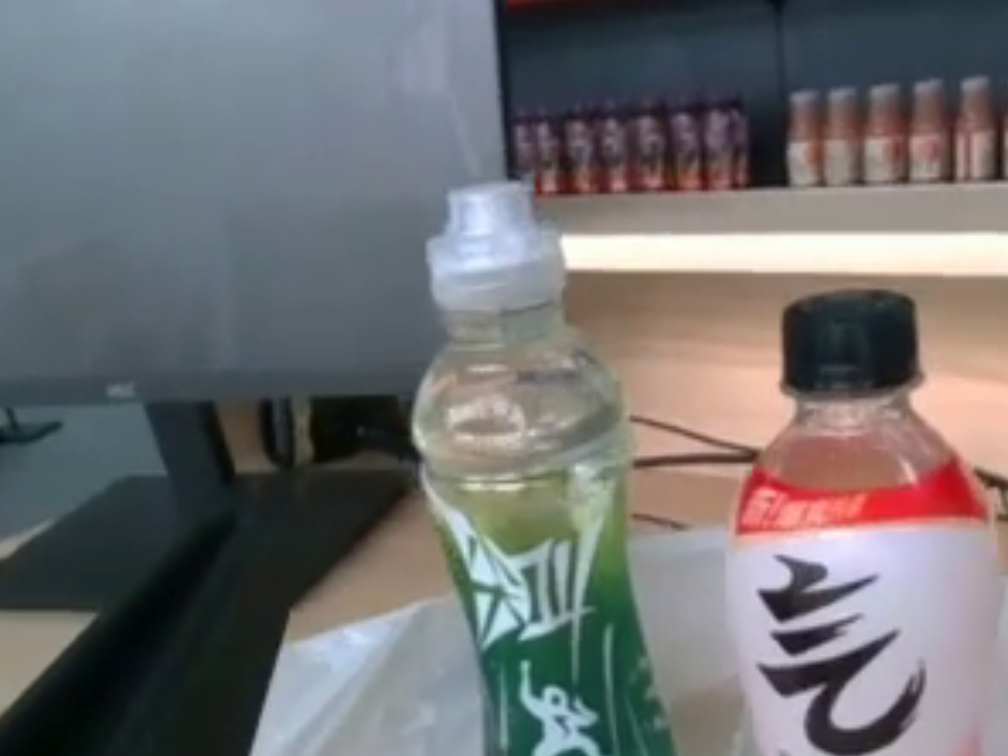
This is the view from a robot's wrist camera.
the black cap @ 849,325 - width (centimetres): 3
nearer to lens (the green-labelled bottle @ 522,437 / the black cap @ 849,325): black cap
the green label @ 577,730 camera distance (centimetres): 37
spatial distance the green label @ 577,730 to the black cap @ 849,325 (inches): 7
